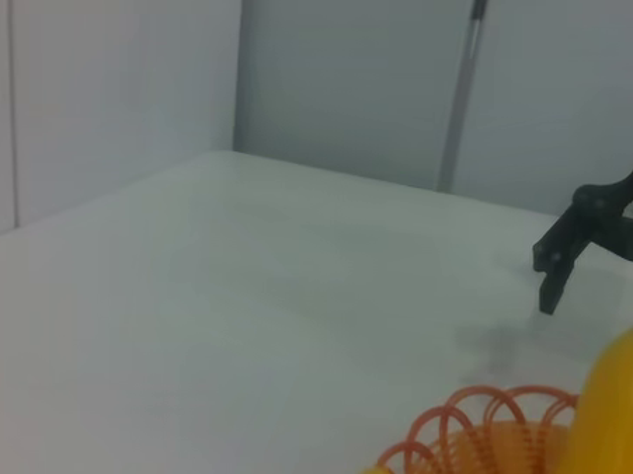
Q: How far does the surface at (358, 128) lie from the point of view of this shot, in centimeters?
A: about 87.7 centimeters
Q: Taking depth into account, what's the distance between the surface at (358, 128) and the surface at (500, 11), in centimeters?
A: about 17.5 centimeters
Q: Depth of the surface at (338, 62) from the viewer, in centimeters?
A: about 86.4 centimeters
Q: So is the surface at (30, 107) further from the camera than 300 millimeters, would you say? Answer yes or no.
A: yes
